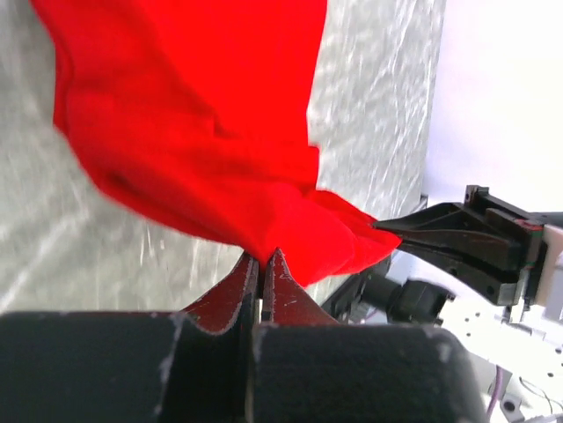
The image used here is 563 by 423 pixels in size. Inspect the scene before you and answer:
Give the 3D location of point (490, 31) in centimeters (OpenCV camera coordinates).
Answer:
(34.9, -30.3, 56.6)

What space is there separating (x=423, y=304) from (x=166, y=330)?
1.934ft

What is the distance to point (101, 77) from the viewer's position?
0.675 ft

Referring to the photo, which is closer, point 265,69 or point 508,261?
point 508,261

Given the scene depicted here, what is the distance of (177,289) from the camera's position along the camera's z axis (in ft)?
1.05

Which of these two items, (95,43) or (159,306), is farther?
(159,306)

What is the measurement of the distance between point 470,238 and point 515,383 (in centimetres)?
58.5

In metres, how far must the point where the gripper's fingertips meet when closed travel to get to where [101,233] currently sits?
0.16

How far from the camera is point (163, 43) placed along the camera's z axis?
0.740 feet

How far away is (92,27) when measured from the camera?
7.65 inches

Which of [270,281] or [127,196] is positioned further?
[127,196]

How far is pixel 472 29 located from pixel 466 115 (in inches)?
5.84

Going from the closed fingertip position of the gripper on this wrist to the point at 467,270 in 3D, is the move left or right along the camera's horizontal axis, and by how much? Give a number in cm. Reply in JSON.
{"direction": "right", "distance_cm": 15.3}

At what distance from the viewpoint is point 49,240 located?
8.83 inches

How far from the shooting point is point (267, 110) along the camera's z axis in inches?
12.67

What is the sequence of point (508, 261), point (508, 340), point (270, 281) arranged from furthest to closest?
point (508, 340), point (508, 261), point (270, 281)

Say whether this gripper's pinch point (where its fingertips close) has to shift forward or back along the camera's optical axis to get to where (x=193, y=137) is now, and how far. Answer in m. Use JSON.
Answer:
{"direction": "forward", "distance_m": 0.111}

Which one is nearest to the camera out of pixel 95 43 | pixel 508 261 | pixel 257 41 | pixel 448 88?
pixel 95 43

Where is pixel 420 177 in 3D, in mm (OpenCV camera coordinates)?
(298, -77, 733)

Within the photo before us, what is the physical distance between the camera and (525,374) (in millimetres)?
460

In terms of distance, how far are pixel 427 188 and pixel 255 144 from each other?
0.59 metres

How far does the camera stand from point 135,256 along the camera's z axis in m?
0.28

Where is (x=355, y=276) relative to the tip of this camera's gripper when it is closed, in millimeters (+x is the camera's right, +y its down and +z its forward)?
(142, 95, 470)

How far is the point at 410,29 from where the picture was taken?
504mm

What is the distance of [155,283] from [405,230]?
22.4 cm

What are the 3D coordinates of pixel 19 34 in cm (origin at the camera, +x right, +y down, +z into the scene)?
(-14.0, -9.6, 18.3)
